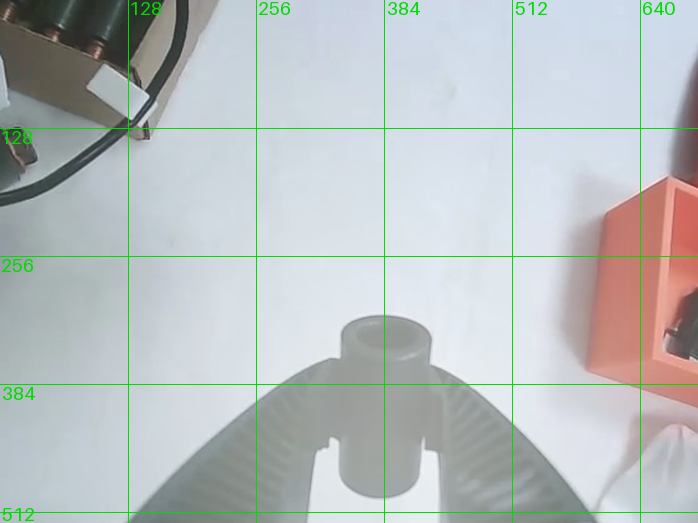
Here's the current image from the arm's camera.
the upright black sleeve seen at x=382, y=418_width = 0.8 inches
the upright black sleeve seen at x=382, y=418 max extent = 1.7 inches
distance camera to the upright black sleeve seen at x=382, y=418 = 4.8 inches
